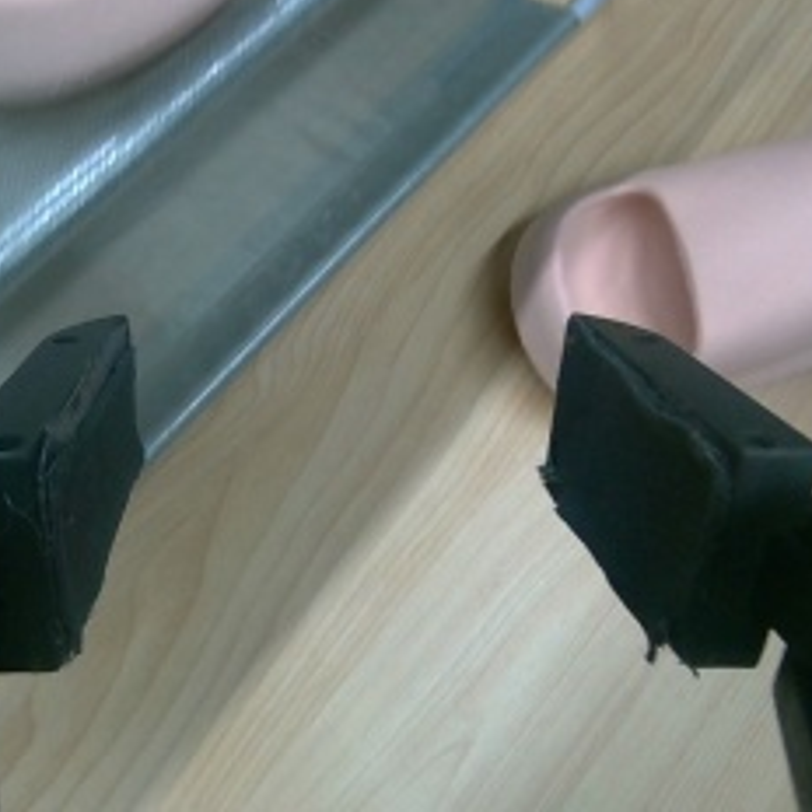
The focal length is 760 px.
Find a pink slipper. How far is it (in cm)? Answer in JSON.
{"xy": [806, 253], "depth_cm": 27.2}
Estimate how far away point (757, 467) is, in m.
0.072
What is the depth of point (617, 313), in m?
0.316
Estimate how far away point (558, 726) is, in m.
0.290
